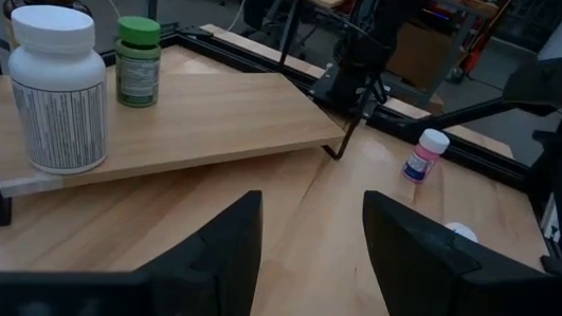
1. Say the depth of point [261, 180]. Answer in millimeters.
About 436 millimeters
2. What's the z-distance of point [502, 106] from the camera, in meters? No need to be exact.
About 0.53 meters
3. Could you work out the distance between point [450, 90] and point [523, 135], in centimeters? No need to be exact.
About 76 centimeters
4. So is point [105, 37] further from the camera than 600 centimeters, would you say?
No
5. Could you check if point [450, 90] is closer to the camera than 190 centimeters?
No
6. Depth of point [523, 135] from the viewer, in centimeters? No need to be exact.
About 291 centimeters
